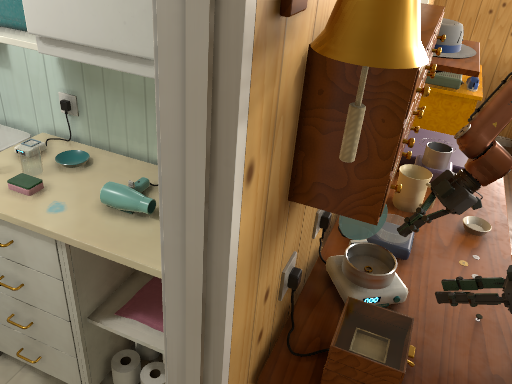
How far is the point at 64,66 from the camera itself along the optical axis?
172.4 centimetres

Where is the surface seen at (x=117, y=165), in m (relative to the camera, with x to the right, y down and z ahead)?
(-0.515, -0.098, 1.720)

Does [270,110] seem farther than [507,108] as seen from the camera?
No

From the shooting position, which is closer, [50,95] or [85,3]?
[85,3]

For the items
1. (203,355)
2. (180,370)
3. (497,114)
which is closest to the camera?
(203,355)

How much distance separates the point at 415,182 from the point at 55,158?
1.271 m

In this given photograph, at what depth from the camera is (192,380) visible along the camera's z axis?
0.781 meters

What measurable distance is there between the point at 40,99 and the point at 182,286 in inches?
57.77

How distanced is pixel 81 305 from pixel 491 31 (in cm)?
398.9

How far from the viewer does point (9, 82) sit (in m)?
1.875

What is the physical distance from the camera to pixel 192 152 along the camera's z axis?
0.561m

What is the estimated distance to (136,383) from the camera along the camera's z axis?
1.815 meters

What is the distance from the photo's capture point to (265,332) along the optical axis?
1004 mm

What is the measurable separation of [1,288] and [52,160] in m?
0.494

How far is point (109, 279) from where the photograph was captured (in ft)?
5.506

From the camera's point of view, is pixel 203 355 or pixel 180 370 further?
pixel 180 370

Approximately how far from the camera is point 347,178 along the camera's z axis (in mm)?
796

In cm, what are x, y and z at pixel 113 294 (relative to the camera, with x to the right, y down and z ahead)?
(-52.8, 38.0, 171.3)

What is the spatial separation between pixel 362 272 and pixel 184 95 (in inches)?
30.32

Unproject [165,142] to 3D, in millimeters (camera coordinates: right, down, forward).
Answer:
(-114, -63, 585)

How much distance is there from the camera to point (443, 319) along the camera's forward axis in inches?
46.27

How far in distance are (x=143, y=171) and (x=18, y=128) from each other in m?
0.695

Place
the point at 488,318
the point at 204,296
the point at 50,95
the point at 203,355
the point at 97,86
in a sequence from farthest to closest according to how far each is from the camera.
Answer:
the point at 50,95 → the point at 97,86 → the point at 488,318 → the point at 203,355 → the point at 204,296
